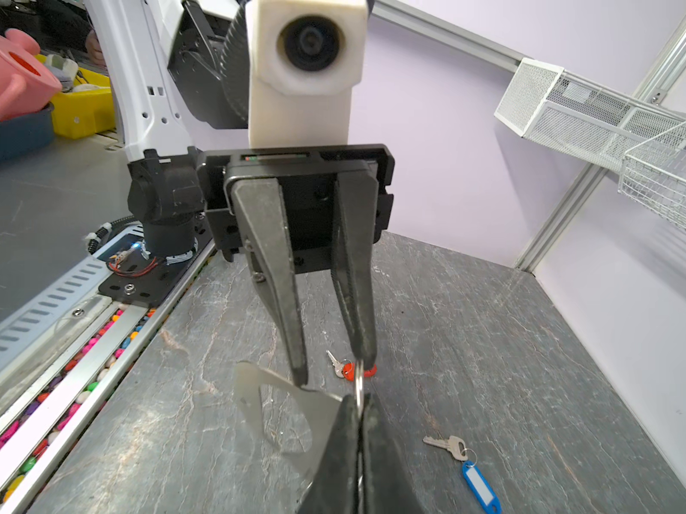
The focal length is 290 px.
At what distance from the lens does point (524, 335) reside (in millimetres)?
523

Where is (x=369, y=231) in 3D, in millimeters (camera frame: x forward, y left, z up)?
(132, -13, 11)

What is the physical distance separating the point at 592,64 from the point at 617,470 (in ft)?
2.149

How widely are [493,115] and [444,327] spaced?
43.5 cm

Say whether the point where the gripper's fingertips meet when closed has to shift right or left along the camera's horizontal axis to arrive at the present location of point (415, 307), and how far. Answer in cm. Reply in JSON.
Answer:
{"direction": "right", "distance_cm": 12.4}

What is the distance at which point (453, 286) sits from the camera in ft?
1.907

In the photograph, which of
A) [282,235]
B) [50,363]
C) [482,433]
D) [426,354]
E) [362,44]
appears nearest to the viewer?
[362,44]

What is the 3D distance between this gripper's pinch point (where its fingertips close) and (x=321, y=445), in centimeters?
23.0

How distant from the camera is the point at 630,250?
0.529 meters

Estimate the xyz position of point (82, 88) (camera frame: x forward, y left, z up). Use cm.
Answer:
(63.2, 55.1, 33.6)

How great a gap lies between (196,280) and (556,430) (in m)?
0.537

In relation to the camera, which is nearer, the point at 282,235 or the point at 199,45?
the point at 282,235

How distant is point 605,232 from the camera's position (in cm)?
58.5

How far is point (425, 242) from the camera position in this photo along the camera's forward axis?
754 millimetres

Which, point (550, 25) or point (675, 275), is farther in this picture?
point (550, 25)

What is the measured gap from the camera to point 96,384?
301mm

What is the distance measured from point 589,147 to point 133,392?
715 mm

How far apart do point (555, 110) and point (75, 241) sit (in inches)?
29.13

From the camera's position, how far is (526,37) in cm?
51.7

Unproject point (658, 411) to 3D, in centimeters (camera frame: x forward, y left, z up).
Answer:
(43.7, -50.0, -22.9)

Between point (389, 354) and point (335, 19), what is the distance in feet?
1.269

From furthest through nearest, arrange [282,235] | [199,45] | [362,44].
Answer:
[199,45] → [282,235] → [362,44]

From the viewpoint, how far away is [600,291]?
1.859 ft

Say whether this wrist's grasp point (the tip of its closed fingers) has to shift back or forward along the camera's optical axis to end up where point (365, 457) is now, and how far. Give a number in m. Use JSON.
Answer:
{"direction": "back", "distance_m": 0.028}

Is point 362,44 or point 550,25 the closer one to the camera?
point 362,44

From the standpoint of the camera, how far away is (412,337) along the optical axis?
0.447 m

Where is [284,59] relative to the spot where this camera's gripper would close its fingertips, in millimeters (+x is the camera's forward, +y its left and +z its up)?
(2, 24, 110)
